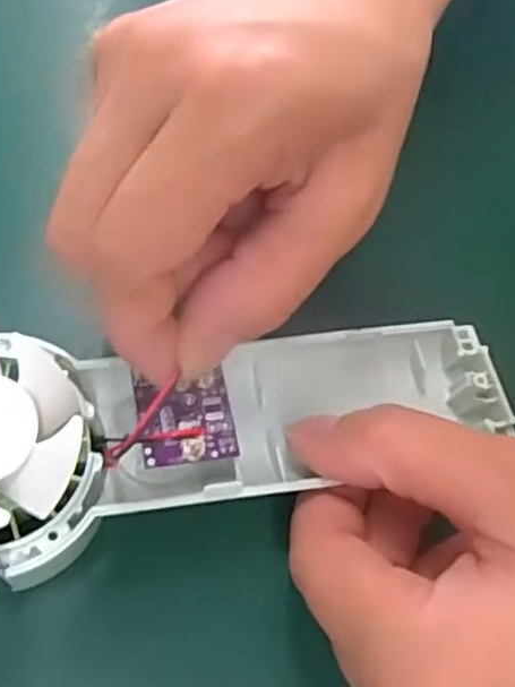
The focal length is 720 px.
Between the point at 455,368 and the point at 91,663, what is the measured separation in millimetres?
172

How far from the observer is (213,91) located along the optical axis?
0.465ft

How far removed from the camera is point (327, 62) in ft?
0.50

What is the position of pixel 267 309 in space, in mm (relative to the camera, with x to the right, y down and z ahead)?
(2, -9, 179)

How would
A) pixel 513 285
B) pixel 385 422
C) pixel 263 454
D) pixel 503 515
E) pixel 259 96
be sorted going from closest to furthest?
pixel 259 96, pixel 503 515, pixel 385 422, pixel 263 454, pixel 513 285

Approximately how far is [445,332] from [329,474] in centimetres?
6.1

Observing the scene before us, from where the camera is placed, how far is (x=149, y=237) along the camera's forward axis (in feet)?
0.50

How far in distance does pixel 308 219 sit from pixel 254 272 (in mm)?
19

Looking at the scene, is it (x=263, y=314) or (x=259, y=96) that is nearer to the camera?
(x=259, y=96)

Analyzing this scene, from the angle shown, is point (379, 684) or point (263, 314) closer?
point (379, 684)

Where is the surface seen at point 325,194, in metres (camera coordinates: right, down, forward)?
(0.016, -0.036, 0.175)

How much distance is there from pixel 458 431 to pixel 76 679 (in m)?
0.18

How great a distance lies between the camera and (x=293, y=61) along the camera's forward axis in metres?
0.15

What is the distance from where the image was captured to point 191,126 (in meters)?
0.14

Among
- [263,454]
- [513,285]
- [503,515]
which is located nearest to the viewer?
[503,515]

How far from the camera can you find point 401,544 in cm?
20.0

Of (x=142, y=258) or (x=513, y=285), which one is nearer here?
(x=142, y=258)

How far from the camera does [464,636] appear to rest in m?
0.14

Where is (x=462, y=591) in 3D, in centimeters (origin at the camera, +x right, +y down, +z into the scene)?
(3.9, 4.7, 15.2)

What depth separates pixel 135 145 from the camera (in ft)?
0.50

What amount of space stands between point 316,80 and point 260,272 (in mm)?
47

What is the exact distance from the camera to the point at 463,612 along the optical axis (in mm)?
148

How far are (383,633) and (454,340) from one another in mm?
99
